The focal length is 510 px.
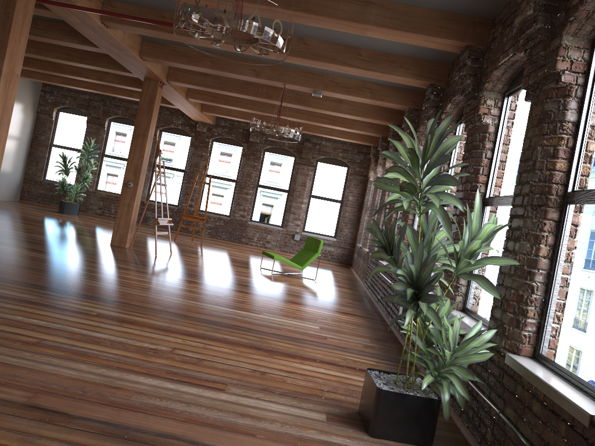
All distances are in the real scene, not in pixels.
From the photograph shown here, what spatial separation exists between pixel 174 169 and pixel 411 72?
9.38m

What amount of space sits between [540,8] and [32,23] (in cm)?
740

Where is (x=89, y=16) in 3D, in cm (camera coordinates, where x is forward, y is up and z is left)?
(616, 219, 249)

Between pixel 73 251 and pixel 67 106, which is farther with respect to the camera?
pixel 67 106

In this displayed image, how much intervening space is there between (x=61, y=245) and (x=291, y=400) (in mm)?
5984

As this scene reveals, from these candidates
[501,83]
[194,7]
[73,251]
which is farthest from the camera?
[73,251]

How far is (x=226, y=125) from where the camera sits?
14.1 m

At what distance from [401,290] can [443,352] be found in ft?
1.76

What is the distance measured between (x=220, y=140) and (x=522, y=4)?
1140 cm

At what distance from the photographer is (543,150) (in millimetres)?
3281

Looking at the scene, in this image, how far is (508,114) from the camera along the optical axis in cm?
457

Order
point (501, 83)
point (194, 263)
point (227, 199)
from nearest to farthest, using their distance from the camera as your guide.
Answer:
point (501, 83), point (194, 263), point (227, 199)

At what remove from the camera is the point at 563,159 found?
319 centimetres

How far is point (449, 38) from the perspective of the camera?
480cm

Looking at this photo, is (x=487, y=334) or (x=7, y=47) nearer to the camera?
(x=487, y=334)

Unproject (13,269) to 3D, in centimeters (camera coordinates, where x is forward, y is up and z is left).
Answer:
(588, -80, 324)

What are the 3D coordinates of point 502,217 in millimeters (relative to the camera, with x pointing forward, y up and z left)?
(4152, -147, -1657)

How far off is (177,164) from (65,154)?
2.87 meters

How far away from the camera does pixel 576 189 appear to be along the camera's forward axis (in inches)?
123

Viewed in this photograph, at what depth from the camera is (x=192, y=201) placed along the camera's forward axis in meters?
14.1

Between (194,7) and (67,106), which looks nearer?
(194,7)

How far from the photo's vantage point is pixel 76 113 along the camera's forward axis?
1440 centimetres

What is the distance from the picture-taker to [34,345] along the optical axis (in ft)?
11.9
